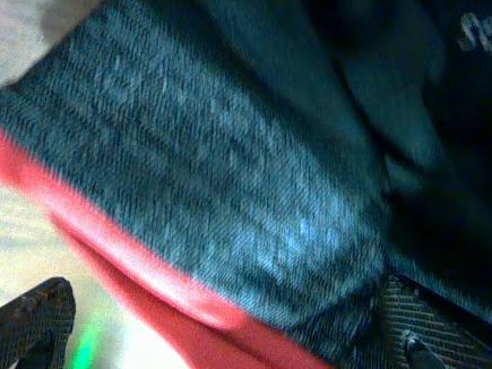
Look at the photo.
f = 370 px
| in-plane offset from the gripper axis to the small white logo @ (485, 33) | right by 6.4 cm; up by 6.2 cm |
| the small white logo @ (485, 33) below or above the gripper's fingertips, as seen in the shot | above |
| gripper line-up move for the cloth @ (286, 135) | right by 1.5 cm; up by 4.0 cm |
